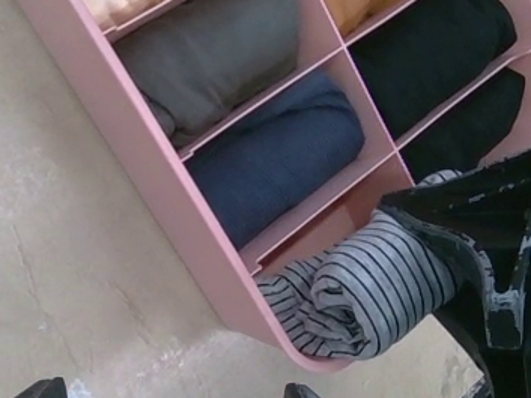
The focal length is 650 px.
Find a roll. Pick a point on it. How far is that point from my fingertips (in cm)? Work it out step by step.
Where the fingertips would meet: at (173, 394), depth ≈ 14.8 cm
Roll: at (363, 298), depth ≈ 26.4 cm
Ahead = object depth − fingertip depth = 26.4 − 14.8 = 11.6 cm
Right of the fingertips ≈ 7.2 cm
Down from the fingertips ≈ -2.0 cm
Straight-line distance = √(ahead² + right² + down²) = √(11.6² + 7.2² + (-2.0)²) = 13.8 cm
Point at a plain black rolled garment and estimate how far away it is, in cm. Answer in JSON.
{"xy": [432, 50], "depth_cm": 34.6}
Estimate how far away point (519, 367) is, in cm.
24.3
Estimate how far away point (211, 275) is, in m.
0.33
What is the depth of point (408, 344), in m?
0.43
